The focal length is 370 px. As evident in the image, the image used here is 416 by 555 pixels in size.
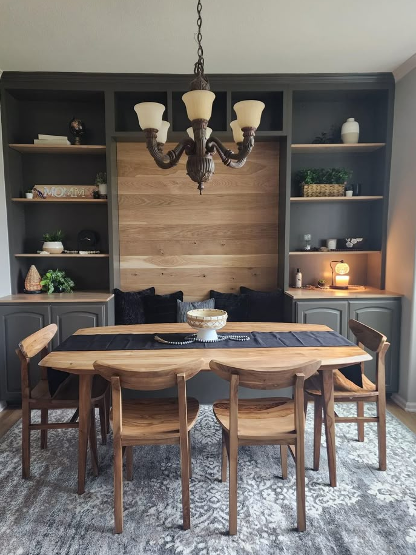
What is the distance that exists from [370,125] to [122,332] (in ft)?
10.1

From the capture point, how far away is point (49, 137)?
130 inches

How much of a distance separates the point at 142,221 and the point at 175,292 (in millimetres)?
775

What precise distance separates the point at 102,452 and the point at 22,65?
301 centimetres

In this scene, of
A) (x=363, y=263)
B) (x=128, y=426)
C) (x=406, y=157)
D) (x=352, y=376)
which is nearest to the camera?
(x=128, y=426)

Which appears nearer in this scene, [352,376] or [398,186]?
[352,376]

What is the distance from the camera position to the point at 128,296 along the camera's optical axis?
3360 millimetres

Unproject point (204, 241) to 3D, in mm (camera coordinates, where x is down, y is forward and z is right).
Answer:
(-361, 3699, -38)

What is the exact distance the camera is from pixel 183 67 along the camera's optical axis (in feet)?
9.87

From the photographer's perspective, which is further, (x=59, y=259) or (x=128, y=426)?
(x=59, y=259)

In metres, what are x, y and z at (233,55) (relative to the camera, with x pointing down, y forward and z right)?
(-1.69, 2.83, 0.19)

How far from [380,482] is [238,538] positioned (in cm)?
93

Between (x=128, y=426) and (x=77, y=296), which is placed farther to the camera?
(x=77, y=296)

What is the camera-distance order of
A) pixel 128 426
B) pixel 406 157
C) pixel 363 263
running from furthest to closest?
pixel 363 263, pixel 406 157, pixel 128 426

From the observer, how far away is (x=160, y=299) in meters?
3.46

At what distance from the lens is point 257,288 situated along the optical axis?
3743 millimetres

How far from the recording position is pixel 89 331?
8.24 ft

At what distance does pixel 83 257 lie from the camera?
11.5ft

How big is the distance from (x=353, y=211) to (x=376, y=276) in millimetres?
679

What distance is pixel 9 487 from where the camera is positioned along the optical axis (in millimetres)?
2053

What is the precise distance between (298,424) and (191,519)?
0.72m

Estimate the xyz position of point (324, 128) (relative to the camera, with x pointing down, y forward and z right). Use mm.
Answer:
(-1450, 3606, 1135)

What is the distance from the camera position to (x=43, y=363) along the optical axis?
189 cm
